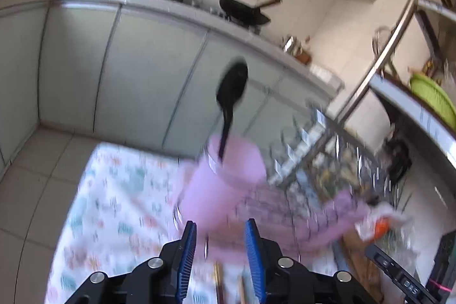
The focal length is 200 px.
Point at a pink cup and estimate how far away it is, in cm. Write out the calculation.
Position in the image: (217, 185)
Edge pixels: (193, 172), (243, 196)
Span in the image = √((243 - 193)² + (196 - 172)²) = 55 px
Real span ≈ 5.4 cm
Distance from the camera = focal length · real span / span in the image = 200 · 5.4 / 55 = 19.6 cm
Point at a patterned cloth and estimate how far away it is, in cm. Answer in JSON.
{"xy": [119, 223], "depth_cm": 23.9}
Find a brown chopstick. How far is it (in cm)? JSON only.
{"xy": [219, 275], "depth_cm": 25.0}
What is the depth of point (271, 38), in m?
1.124
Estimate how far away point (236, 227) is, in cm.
28.8
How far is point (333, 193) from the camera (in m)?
0.498
